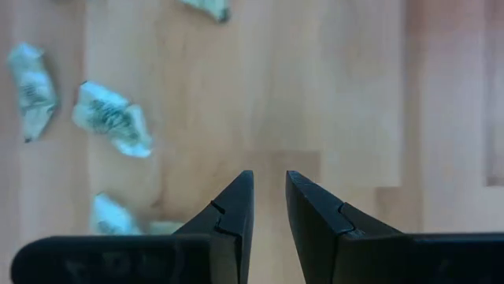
how long is the crinkled packet at (37, 99)
[a] 7.9 cm
[b] 4.8 cm
Answer: [b]
From where this photo was taken, how far away is the crinkled packet at (37, 99)?
[a] 9.9 cm
[b] 14.0 cm
Answer: [b]
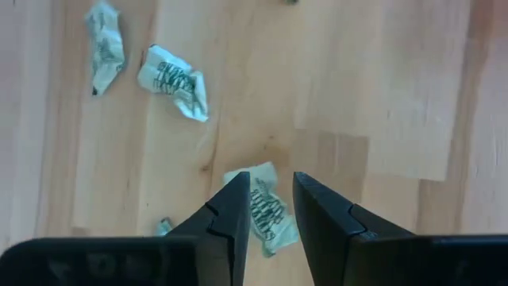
how long is the stray packet at (168, 76)
[a] 7.2 cm
[b] 2.7 cm
[c] 11.9 cm
[d] 4.4 cm
Answer: [d]
From where this photo was taken, how far away is the crinkled packet at (101, 18)?
[a] 14.9 cm
[b] 4.3 cm
[c] 8.0 cm
[d] 2.3 cm
Answer: [a]
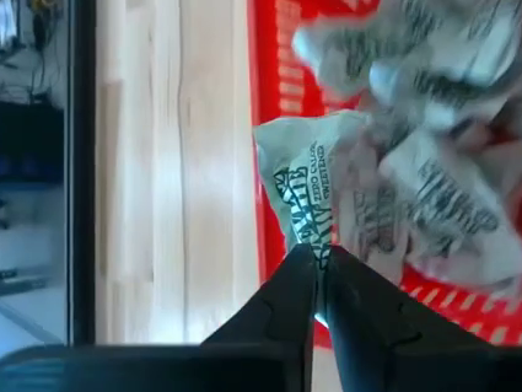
From where this photo was taken, how far away is the stray packet at (472, 251)?
[a] 3.5 cm
[b] 6.9 cm
[c] 13.7 cm
[d] 27.1 cm
Answer: [c]
